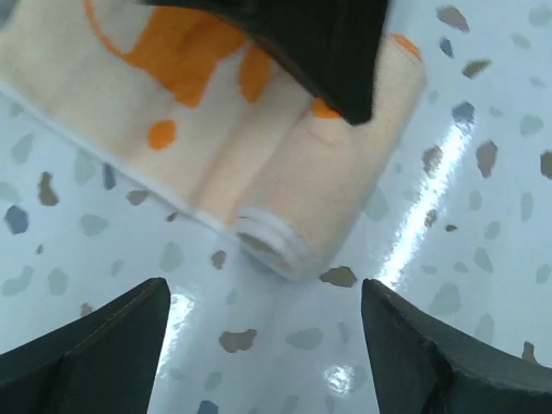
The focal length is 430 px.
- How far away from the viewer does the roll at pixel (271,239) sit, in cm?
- 18.2cm
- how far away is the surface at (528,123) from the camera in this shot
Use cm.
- 23.6cm
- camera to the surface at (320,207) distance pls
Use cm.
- 19.0cm
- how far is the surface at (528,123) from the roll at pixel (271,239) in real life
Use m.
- 0.166m
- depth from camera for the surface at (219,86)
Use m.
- 0.239m
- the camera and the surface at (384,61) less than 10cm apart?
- No
